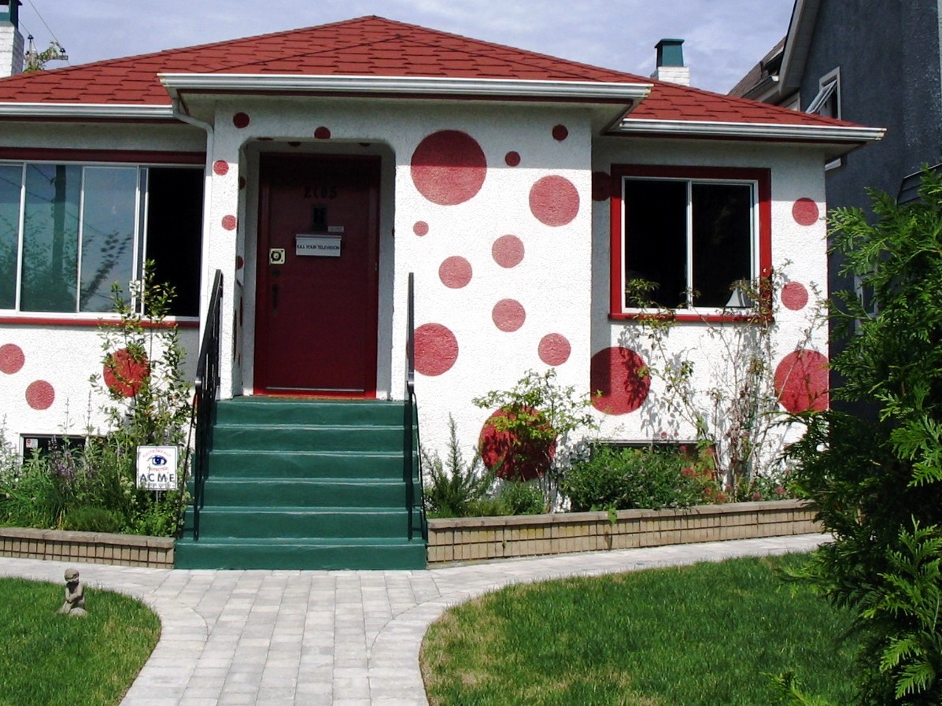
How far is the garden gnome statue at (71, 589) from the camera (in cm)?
571.5
